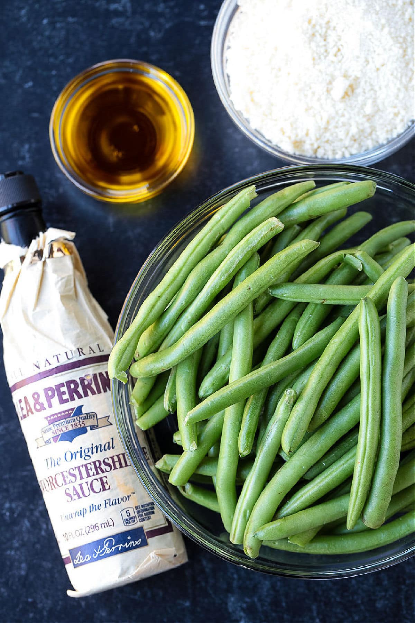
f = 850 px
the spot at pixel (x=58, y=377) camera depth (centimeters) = 41
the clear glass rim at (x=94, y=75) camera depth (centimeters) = 45
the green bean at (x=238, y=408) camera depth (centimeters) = 38
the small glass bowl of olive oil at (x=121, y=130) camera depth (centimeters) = 46
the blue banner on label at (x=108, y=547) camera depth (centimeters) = 41
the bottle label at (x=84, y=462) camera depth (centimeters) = 41
